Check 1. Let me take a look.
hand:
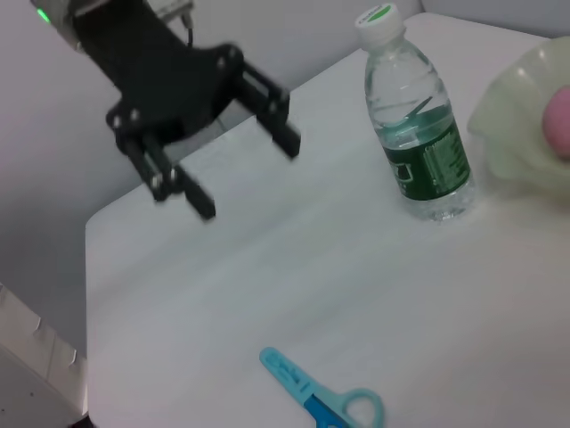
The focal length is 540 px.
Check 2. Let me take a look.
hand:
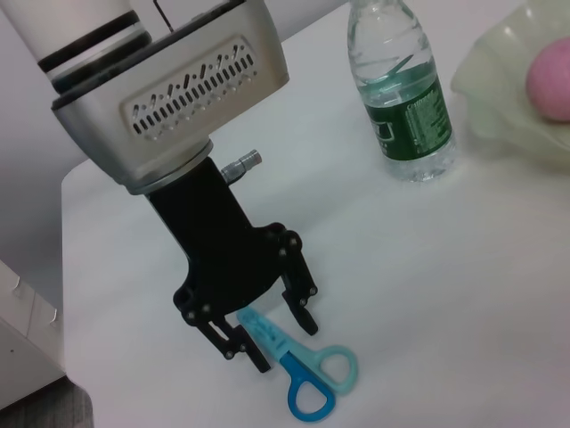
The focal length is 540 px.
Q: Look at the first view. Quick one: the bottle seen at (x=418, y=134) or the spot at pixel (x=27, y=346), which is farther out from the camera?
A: spot at pixel (x=27, y=346)
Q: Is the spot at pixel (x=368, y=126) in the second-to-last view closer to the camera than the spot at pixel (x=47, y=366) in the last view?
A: Yes.
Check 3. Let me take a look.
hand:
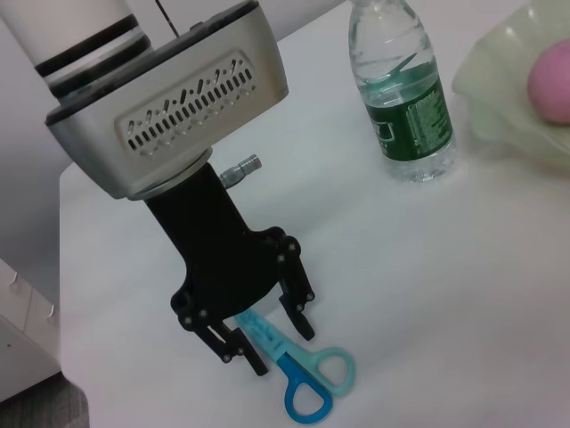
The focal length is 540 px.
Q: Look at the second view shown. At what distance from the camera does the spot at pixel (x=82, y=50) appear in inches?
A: 9.9
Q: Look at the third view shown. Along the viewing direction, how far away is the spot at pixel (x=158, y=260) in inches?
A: 20.6
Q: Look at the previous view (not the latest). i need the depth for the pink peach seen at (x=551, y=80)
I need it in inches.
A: 15.9
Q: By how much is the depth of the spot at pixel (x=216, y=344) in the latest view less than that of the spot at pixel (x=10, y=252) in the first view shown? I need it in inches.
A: 17.4
